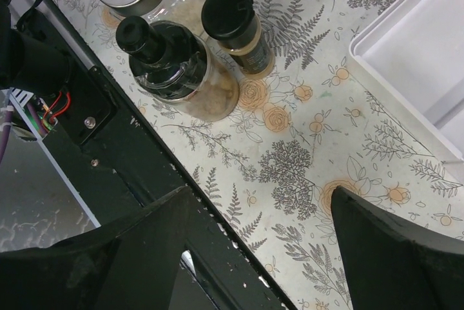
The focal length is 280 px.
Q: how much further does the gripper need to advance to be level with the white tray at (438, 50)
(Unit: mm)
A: about 168mm
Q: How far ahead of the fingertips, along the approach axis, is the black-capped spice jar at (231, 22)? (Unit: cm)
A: about 13cm
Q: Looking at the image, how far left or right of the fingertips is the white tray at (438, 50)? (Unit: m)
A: 0.17m to the right
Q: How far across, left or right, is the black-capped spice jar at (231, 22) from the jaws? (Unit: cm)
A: 2cm to the left
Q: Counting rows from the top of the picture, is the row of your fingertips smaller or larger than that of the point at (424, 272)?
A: smaller
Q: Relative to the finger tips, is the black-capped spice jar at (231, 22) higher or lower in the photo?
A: higher
